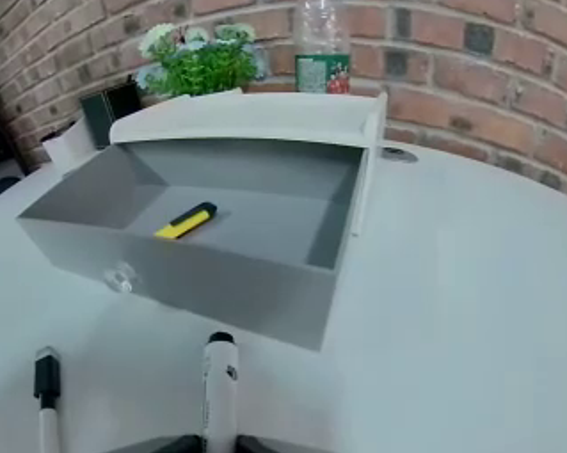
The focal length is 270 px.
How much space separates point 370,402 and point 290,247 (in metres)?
0.111

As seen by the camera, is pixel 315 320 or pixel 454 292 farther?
pixel 454 292

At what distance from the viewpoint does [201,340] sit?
0.430 ft

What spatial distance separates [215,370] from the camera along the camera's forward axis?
11.1 cm

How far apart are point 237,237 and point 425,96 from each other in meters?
0.380

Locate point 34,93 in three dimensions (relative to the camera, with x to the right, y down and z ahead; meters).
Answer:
(-0.660, -0.443, 0.572)

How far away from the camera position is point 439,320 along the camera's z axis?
14.8 centimetres

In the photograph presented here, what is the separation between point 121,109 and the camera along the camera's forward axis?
475 millimetres

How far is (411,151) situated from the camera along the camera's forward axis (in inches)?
15.58

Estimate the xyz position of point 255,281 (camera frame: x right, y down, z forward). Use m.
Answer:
(-0.011, 0.022, 0.109)

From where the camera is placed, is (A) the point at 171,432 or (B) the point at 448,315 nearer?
(A) the point at 171,432

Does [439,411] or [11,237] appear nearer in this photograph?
[439,411]

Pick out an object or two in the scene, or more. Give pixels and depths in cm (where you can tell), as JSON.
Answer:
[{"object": "open grey box", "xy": [221, 288], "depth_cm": 12.0}, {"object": "marker", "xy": [217, 395], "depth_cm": 10.2}, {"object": "table", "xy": [505, 359]}]

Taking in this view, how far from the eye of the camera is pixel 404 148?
1.331ft

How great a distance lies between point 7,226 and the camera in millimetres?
274

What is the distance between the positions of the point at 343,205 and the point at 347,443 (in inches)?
6.80

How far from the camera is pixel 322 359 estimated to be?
124mm

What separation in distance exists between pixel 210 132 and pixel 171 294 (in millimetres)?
135
